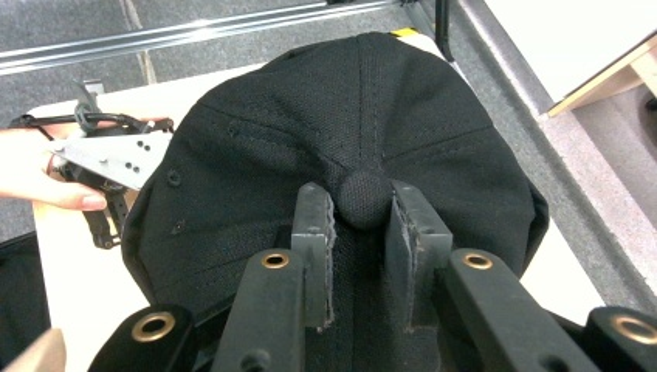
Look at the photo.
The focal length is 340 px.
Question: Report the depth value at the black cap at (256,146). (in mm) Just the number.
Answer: 130

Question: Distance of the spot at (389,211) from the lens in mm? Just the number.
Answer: 103

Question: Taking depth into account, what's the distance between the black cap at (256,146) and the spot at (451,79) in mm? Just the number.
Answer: 100

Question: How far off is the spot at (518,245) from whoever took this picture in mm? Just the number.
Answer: 136

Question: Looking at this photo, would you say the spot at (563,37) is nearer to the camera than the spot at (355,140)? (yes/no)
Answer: no

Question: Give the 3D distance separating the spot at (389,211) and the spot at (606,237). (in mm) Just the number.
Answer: 1507

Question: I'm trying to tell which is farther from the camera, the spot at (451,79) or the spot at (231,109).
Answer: spot at (451,79)

